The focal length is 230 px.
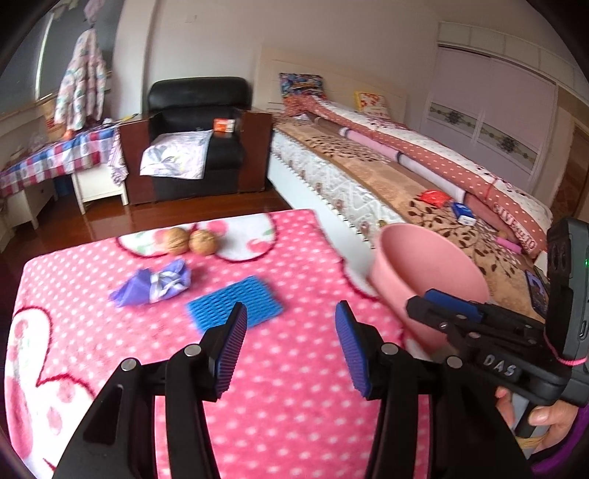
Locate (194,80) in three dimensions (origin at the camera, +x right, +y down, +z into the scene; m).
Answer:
(-0.769, -1.326, 1.277)

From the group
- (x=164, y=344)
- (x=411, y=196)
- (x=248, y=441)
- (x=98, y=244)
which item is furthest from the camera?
(x=411, y=196)

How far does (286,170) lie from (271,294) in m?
1.080

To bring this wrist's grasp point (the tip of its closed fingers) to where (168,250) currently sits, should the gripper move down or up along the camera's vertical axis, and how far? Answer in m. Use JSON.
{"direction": "up", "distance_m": 0.035}

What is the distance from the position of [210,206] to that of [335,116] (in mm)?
923

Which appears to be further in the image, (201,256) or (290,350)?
(201,256)

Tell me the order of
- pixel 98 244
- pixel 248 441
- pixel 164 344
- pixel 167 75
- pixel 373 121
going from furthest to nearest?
pixel 167 75 > pixel 373 121 > pixel 98 244 > pixel 164 344 > pixel 248 441

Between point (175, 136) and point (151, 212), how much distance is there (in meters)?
0.502

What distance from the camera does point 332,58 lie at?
1512 mm

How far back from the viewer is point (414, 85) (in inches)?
78.14

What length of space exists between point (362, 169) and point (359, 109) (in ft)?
5.450

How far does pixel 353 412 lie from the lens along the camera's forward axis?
16.3cm

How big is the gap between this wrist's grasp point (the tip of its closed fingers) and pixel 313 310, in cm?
12.8

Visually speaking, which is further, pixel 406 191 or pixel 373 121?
pixel 373 121

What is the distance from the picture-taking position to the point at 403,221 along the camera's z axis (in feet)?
1.901

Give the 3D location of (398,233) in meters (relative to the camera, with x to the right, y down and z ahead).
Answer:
(0.193, -0.031, 0.382)

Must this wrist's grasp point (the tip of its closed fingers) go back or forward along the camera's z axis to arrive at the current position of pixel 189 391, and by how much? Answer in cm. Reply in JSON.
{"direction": "back", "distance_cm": 7.6}

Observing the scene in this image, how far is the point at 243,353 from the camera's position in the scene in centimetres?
19.9

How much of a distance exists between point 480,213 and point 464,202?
7.2 centimetres

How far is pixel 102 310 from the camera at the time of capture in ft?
0.609

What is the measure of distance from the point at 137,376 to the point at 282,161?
4.332 ft

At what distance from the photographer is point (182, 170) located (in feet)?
3.718

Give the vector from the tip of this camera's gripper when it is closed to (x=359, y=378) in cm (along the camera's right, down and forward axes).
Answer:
(2.4, 1.2, -6.0)

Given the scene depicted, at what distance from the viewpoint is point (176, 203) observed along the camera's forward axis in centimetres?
128.8

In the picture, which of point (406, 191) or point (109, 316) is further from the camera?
point (406, 191)

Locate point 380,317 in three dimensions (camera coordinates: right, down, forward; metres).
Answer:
(0.104, 0.078, 0.245)

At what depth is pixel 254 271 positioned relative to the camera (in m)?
0.284
